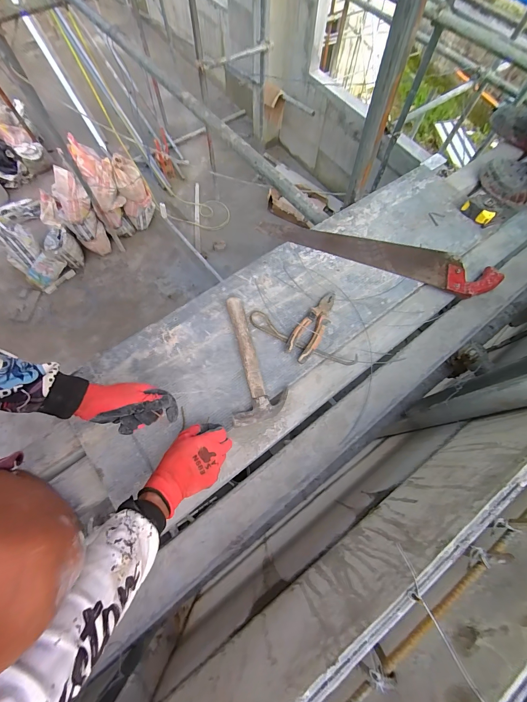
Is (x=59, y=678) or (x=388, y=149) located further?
(x=388, y=149)

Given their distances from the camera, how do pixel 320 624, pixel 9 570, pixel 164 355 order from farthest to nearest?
1. pixel 164 355
2. pixel 320 624
3. pixel 9 570

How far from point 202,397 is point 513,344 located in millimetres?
886

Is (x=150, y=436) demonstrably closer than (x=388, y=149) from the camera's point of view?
Yes

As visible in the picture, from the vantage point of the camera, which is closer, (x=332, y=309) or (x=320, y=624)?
(x=320, y=624)

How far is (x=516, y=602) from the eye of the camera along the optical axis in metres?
0.326

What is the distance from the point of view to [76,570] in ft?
0.789

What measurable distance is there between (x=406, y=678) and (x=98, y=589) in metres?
0.359

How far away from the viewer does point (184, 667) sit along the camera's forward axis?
0.448m

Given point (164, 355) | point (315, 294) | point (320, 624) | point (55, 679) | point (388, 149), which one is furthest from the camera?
point (388, 149)

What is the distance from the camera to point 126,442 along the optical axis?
21.96 inches

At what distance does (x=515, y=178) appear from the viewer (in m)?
0.806

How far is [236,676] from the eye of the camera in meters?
0.343

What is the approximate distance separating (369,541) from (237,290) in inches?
21.39

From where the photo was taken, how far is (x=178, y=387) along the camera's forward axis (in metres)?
0.598

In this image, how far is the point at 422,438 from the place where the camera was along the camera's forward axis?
0.649 metres

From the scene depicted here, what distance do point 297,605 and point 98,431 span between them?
44.6 centimetres

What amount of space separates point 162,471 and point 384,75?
2.706 feet

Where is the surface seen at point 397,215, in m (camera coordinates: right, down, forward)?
(0.364, -0.367, 0.787)

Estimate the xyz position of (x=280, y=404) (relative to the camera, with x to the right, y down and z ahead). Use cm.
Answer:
(3.4, 10.4, 56.6)

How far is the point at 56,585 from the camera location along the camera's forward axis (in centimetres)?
21.9

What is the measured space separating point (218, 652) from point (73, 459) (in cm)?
39.7

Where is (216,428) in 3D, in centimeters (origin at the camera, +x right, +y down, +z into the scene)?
(-8.3, 13.8, 51.5)
